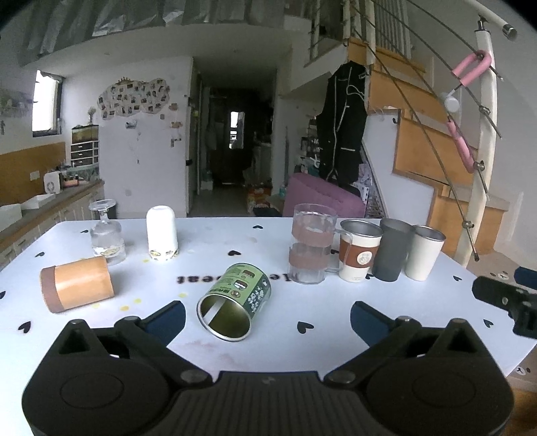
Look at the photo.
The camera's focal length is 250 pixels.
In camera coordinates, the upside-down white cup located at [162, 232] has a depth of 18.0 in.
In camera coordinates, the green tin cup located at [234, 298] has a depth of 10.8 in.
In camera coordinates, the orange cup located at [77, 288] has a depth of 11.3 in.
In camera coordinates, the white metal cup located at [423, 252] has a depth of 17.0 in.
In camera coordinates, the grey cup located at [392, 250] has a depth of 16.9 in.
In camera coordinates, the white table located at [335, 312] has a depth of 14.6 in.
